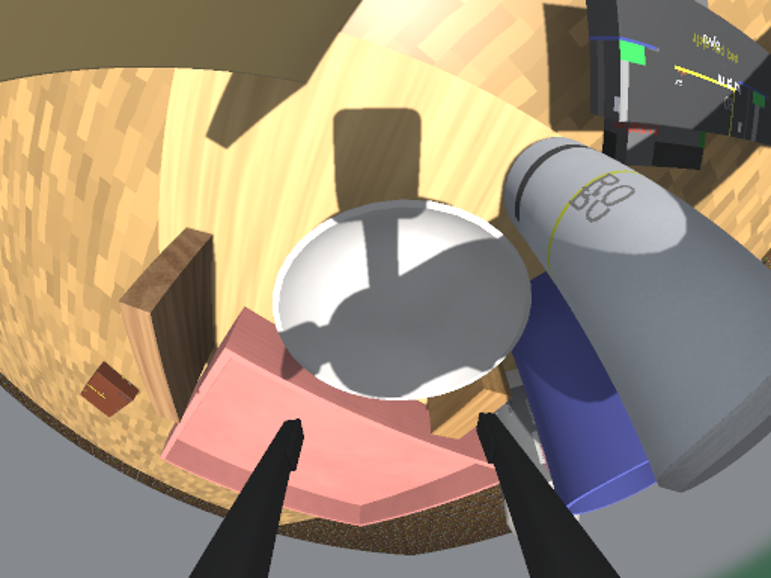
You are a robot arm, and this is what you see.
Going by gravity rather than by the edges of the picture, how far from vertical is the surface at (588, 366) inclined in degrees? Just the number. 0
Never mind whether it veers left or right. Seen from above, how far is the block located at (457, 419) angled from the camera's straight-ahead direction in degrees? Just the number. 27
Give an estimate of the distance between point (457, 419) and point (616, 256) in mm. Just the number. 160
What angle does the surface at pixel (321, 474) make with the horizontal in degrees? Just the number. 0
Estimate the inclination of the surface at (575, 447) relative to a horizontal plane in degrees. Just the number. 90
